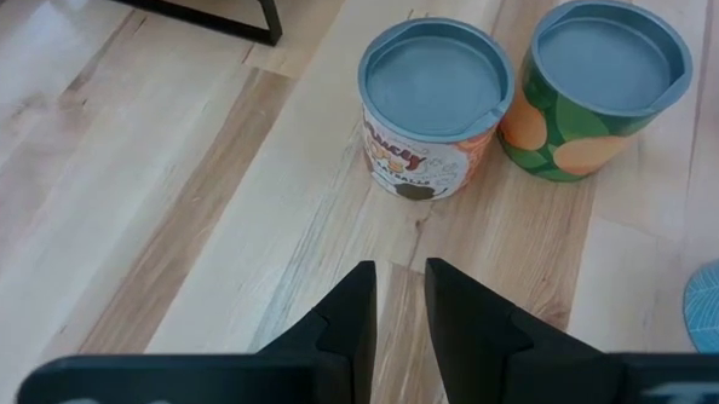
Is the camera closer to the spot at pixel (604, 191) than to the orange-labelled can at (432, 108)? no
Distance from camera: which is greater, the spot at pixel (122, 325) or the spot at pixel (309, 344)? the spot at pixel (122, 325)
How far off is the spot at pixel (538, 168) from whoever took this picture, in cm? about 19.9 cm
Please tell me whether the spot at pixel (62, 98) or the spot at pixel (433, 310) is farther from the camera. the spot at pixel (62, 98)
What's the depth to the spot at pixel (229, 160), in cm? about 21.7 cm
Estimate, in the real 3D scene, the distance from the orange-labelled can at (432, 108) to the spot at pixel (433, 310). In cm, please. about 9.8 cm
